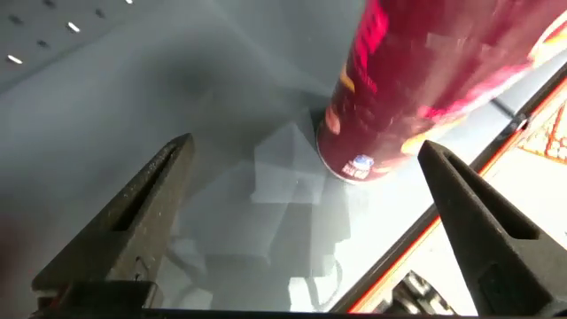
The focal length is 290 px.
Tell me which of point [403, 237] and point [271, 69] sits nearer to the lens. point [403, 237]
Tell me which of point [208, 95] and point [175, 240] sits nearer to the lens. point [175, 240]
Tell me which of point [3, 46] and point [551, 83] sits nearer to the lens. point [3, 46]
how far away is point [3, 46] from point [403, 237]
(Unit: inches) 12.2 inches
depth from camera for point [167, 59]
(Unit: inches) 9.6 inches
How far is point [208, 95] away from point [167, 59]? (Unit: inches) 2.0 inches
